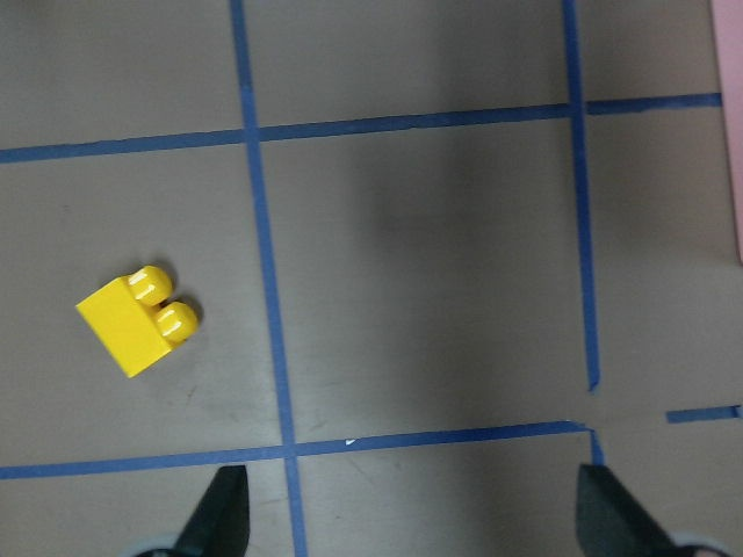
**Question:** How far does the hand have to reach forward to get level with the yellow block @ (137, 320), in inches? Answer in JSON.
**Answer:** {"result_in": 8.5}

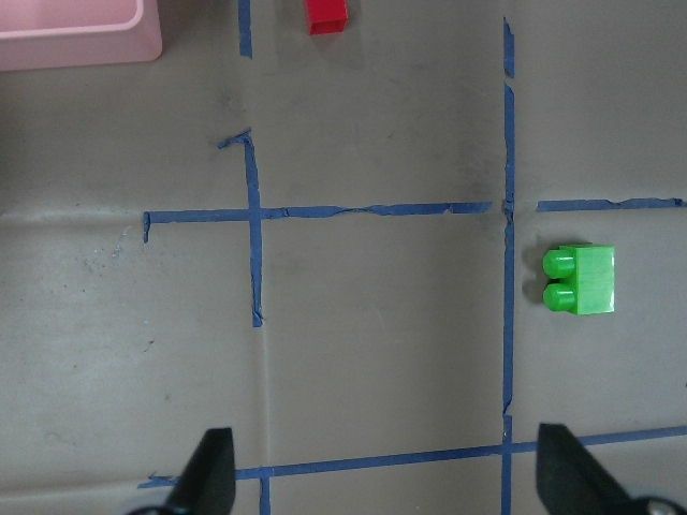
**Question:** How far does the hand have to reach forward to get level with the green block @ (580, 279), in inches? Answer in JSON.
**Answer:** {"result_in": 11.7}

